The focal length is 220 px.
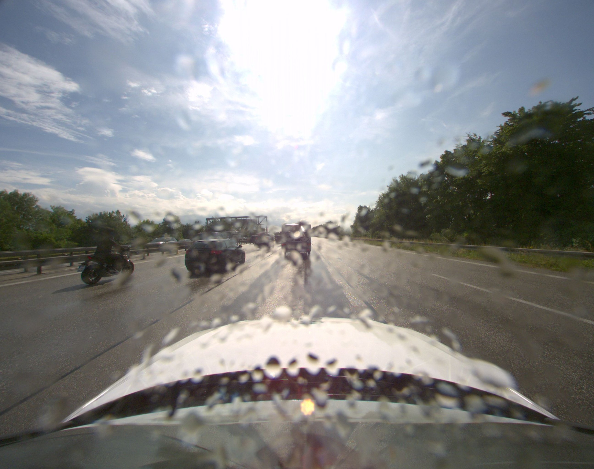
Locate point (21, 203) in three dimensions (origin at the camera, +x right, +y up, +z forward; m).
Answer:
(-39.25, 4.18, 31.16)

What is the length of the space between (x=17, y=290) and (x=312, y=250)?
513 inches

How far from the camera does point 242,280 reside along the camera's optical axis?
7559 mm

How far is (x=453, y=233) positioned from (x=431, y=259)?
930 cm

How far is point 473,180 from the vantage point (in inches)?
673

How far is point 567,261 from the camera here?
8.76m

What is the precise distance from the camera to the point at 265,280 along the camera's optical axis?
24.5 ft

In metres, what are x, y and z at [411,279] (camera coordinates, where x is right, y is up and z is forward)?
(3.58, -1.50, 7.20)

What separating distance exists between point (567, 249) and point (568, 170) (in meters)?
4.48

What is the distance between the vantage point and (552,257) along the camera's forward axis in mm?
9639

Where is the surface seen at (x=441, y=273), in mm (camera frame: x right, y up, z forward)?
(5222, -1476, 8290)

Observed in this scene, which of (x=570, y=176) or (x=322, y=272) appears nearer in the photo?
(x=322, y=272)

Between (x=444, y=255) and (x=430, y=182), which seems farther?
(x=430, y=182)

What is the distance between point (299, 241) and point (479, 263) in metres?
9.99

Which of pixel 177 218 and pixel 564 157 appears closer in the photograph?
pixel 564 157

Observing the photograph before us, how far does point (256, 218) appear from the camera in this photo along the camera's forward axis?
75.4 meters

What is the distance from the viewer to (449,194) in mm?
19637

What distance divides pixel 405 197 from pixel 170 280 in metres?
29.5

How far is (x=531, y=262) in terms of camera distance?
10032mm

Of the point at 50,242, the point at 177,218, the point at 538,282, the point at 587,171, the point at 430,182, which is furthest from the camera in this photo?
the point at 177,218

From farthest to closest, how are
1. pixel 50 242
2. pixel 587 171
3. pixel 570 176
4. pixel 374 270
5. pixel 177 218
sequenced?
1. pixel 177 218
2. pixel 50 242
3. pixel 570 176
4. pixel 587 171
5. pixel 374 270

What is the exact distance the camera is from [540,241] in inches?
494

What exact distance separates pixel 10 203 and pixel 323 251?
142 feet
